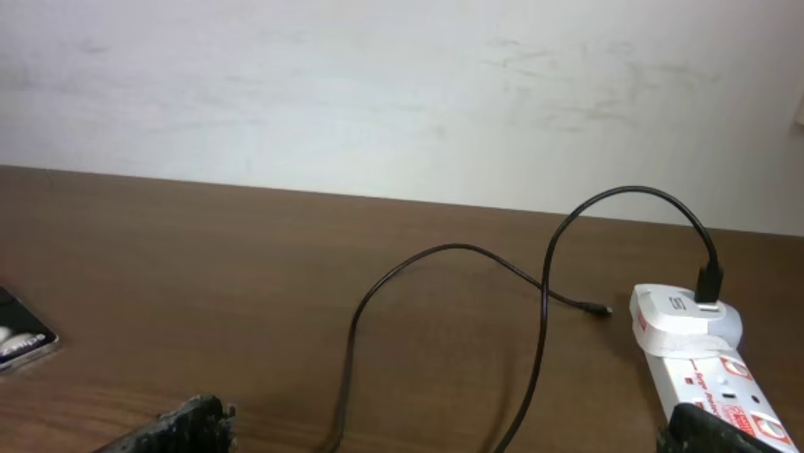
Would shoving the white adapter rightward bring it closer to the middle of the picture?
No
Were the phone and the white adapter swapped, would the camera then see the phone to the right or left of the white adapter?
Right
